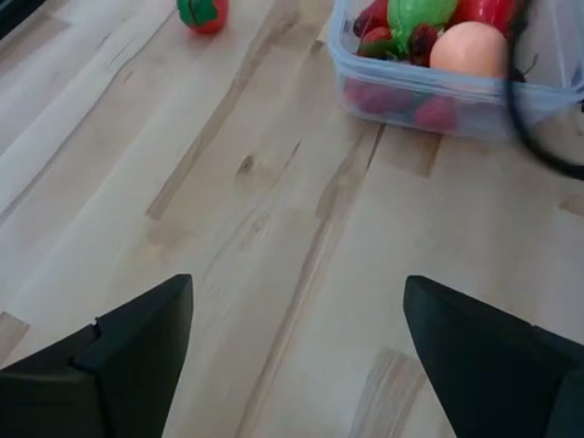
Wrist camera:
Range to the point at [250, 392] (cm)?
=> 22.1 centimetres
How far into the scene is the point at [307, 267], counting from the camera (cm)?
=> 25.9 centimetres
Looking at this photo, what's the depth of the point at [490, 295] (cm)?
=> 25.6 centimetres
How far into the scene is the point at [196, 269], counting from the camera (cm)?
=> 25.5 centimetres
